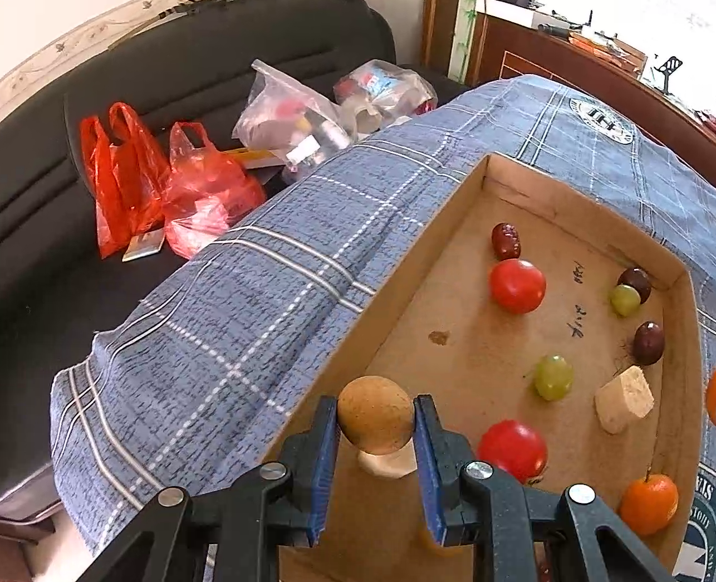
**Question:** For the point at (482, 243) and the point at (107, 499), whose distance to the camera is larger?
(A) the point at (107, 499) (B) the point at (482, 243)
**Answer:** B

**Question:** Which one's further back, the point at (352, 413) or the point at (127, 372)?
(A) the point at (127, 372) (B) the point at (352, 413)
**Answer:** A

**Question:** What's the distance to the point at (587, 84) from the camera position?
(A) 64 centimetres (B) 39 centimetres (C) 14 centimetres (D) 23 centimetres
**Answer:** A

**Question:** What is the distance between the point at (127, 372) and the point at (397, 571), measured point to point?
(A) 17 centimetres (B) 113 centimetres (C) 32 centimetres (D) 60 centimetres
**Answer:** A

**Question:** Find the depth of the point at (534, 435).
(A) 8 centimetres (B) 5 centimetres (C) 3 centimetres (D) 13 centimetres
**Answer:** D

**Question:** What distance separates the point at (397, 571) from the camera?
(A) 11 centimetres (B) 6 centimetres (C) 22 centimetres
**Answer:** A

